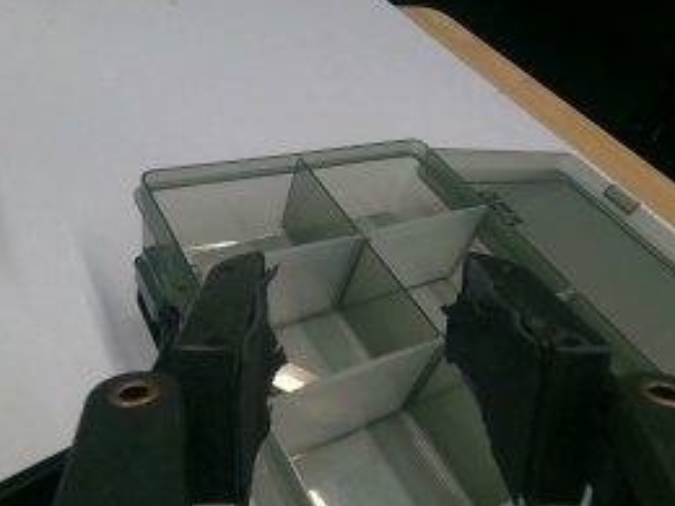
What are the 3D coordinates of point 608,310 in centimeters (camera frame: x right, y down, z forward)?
(12.9, 2.7, 27.3)

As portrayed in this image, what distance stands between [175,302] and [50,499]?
0.353 feet

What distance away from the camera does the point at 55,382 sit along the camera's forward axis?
0.175 metres

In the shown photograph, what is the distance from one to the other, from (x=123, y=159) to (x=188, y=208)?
0.076 m

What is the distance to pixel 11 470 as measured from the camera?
15.3 centimetres

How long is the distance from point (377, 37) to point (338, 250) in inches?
11.99

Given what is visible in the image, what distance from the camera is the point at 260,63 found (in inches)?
14.48

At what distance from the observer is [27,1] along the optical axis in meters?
0.349

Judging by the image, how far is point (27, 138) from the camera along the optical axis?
25.6cm

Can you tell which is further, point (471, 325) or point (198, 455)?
point (471, 325)

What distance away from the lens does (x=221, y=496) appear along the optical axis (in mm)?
74

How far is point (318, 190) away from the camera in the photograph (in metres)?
0.219

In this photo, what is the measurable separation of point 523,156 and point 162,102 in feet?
0.668

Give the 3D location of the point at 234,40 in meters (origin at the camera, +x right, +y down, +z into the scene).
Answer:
(-0.070, -0.144, 0.382)

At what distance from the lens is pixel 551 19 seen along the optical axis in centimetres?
134.9

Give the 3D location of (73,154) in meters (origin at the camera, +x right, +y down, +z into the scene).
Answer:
(-0.122, -0.046, 0.257)

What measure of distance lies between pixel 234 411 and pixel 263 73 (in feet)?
1.046

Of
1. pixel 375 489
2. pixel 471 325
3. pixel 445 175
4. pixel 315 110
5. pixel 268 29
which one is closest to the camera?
pixel 471 325

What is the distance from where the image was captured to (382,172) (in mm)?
256

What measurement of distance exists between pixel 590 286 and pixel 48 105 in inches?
11.24

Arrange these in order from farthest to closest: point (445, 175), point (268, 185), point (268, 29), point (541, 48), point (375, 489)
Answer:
point (541, 48), point (268, 29), point (445, 175), point (268, 185), point (375, 489)

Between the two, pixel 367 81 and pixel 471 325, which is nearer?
pixel 471 325

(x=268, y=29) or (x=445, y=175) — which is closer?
(x=445, y=175)
